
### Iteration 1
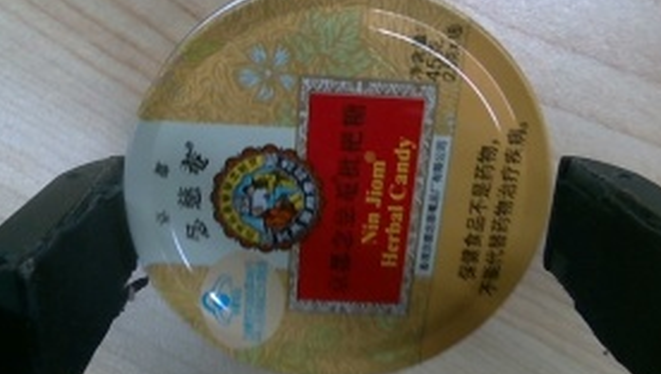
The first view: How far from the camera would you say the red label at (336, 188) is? About 83 millimetres

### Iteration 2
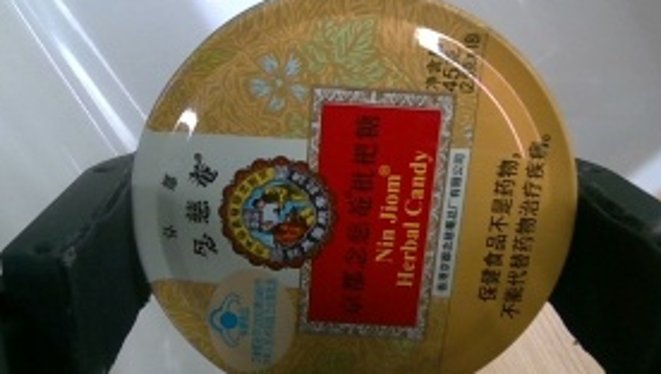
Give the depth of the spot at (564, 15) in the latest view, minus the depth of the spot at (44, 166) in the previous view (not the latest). 125 millimetres
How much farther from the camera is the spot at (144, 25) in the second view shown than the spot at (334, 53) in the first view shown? 146 millimetres
